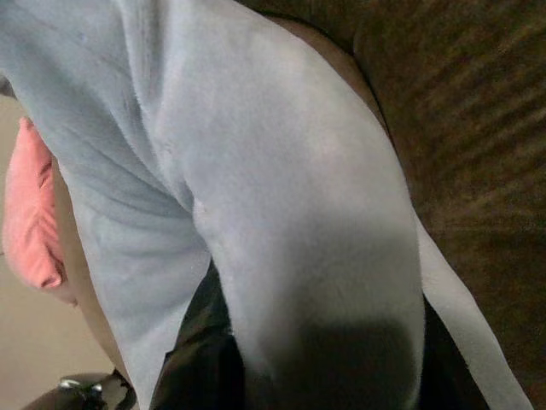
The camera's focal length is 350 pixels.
Input: Which lies at a shorter distance from the camera: the spot at (97, 125) or the spot at (124, 299)?
Output: the spot at (97, 125)
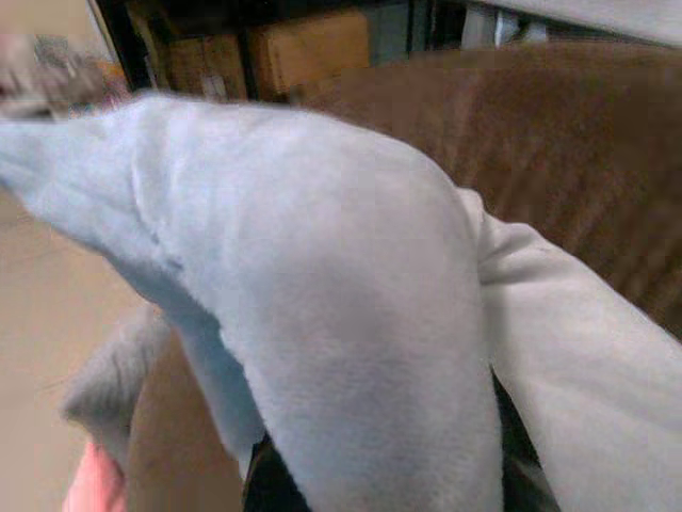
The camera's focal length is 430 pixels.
Input: Which lies at a shorter distance from the camera: the spot at (607, 115) or the spot at (556, 462)?
Output: the spot at (556, 462)
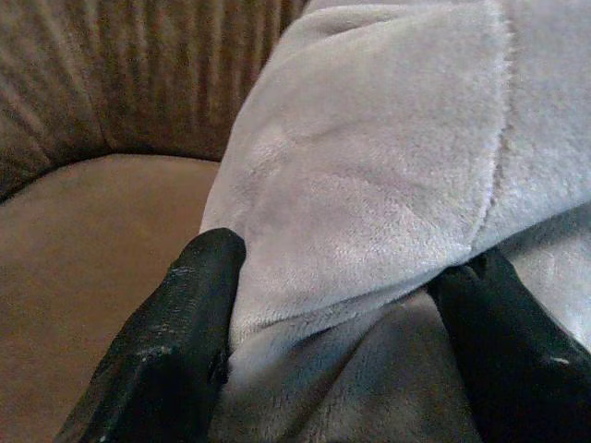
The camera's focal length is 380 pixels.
Input: Which lies at a shorter distance from the camera: the spot at (304, 131) or the spot at (430, 54)?
Output: the spot at (430, 54)
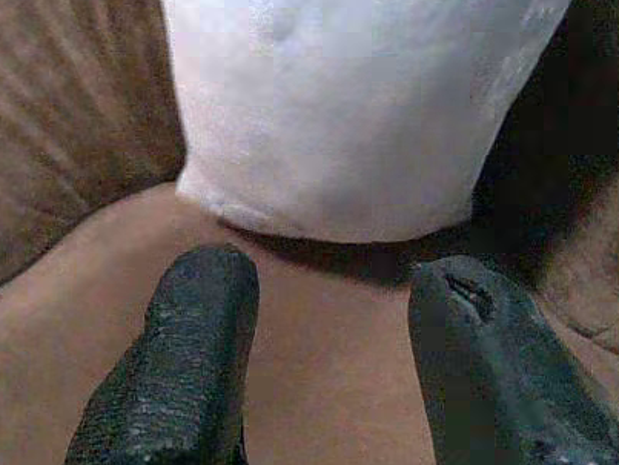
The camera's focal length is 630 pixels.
Input: Which lies at a shorter distance from the camera: the spot at (158, 367) or the spot at (269, 184)?
Output: the spot at (158, 367)
